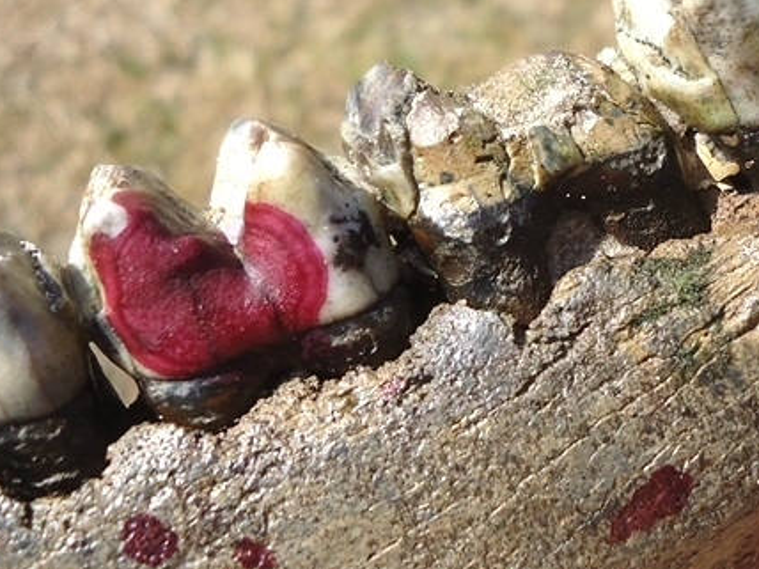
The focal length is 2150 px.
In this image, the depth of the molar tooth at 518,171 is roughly 0.150 m.
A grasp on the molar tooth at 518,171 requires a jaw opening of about 0.024 m.
